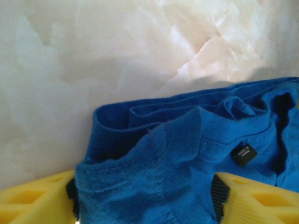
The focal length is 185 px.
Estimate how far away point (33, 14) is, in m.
0.08
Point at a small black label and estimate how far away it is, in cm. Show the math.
Pixel: (243, 154)
Edges: (234, 161), (252, 147)
Size in the image = √((252 − 234)² + (161 − 147)²) = 23 px
Physical size ≈ 1.6 cm
Depth = focal length × physical size / size in the image = 185 × 1.6 / 23 = 12.9 cm
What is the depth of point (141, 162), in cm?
7.4
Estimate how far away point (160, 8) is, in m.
0.11
